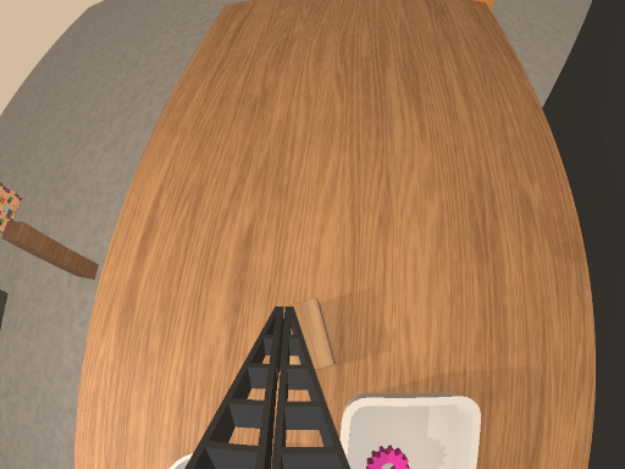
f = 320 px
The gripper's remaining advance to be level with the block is 5.8 cm.
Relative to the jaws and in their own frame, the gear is 6.6 cm to the right, 12.7 cm down and 1.2 cm back.
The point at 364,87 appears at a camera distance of 35.5 cm.
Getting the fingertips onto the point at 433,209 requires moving 12.7 cm to the right, 0.4 cm up and 14.4 cm forward.
